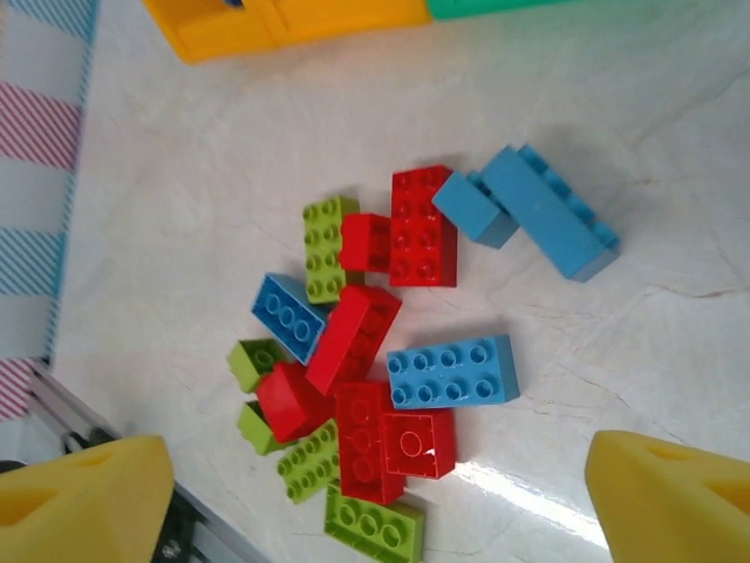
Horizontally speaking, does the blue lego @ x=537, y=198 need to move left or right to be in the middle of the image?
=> Left.
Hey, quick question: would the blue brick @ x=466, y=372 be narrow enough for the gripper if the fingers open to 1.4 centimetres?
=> No.
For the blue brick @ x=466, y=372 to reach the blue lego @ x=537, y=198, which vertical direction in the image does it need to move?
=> Up.
